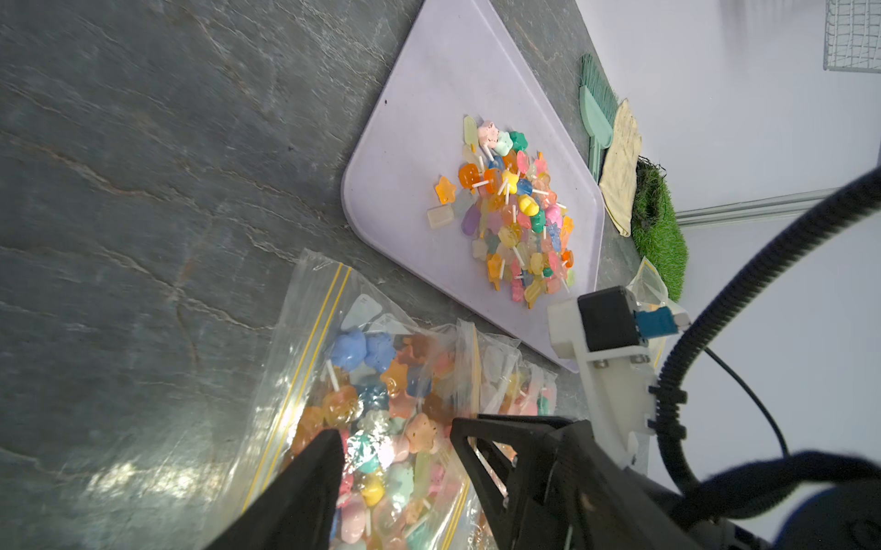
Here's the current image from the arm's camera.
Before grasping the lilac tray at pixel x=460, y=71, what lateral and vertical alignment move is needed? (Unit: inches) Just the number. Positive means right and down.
(+0.6, -4.4)

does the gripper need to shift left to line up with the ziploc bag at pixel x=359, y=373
Yes.

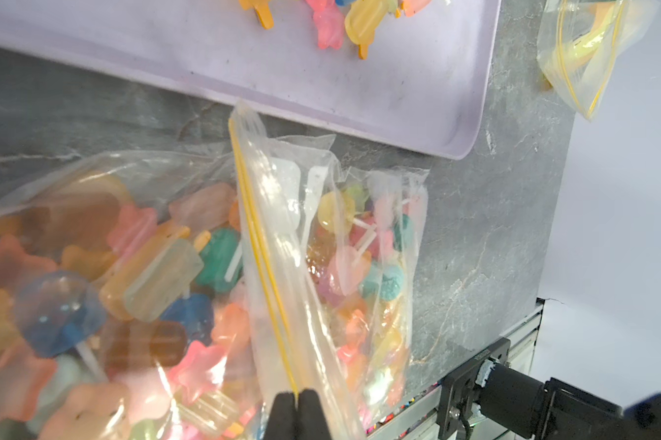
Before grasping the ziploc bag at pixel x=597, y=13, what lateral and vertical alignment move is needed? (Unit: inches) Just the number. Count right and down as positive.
(+11.5, -4.4)

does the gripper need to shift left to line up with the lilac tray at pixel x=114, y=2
Yes.

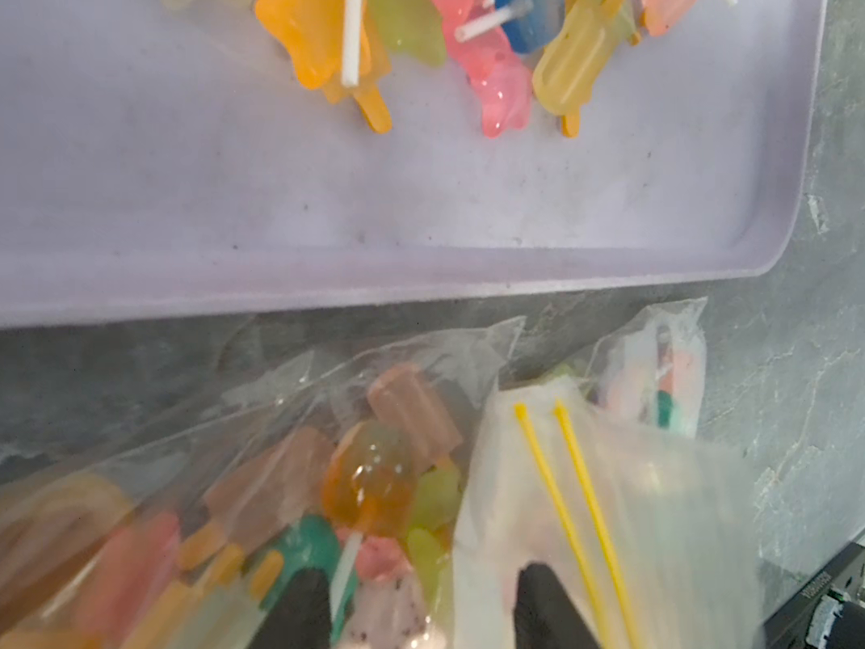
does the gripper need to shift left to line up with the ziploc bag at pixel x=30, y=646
Yes.

